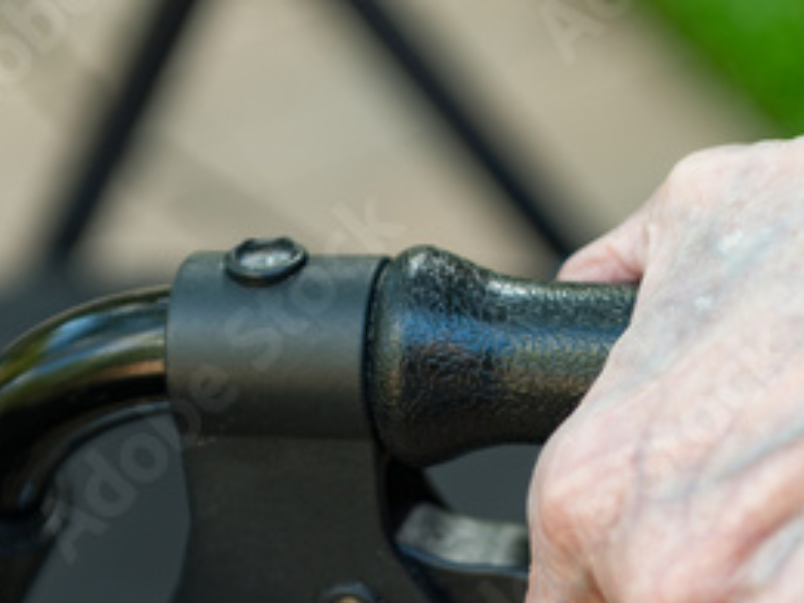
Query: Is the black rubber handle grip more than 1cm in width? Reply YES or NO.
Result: YES
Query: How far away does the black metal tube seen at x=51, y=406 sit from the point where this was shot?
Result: 44.6cm
